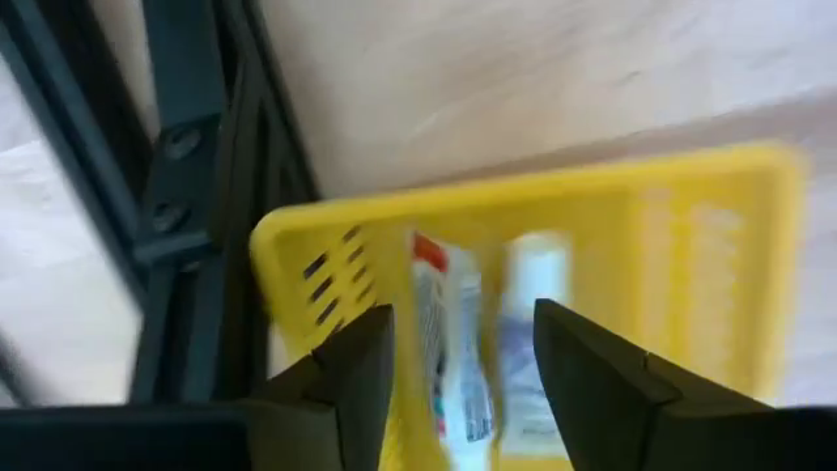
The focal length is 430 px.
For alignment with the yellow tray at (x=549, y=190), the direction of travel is right.
